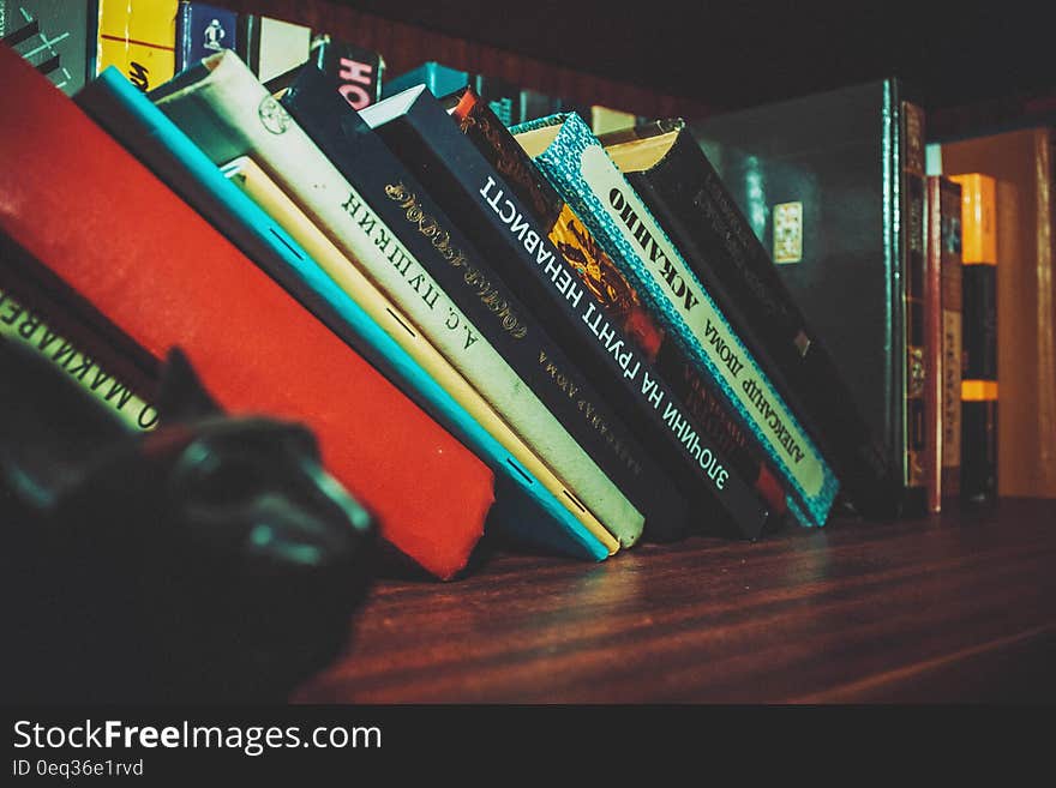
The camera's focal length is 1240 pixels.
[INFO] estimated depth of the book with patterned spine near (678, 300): 494 mm
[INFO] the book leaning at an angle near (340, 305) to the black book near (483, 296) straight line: 60 mm
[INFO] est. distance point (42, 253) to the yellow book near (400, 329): 116 mm
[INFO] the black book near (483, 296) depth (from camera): 437 mm
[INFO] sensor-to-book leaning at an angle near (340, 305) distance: 397 mm
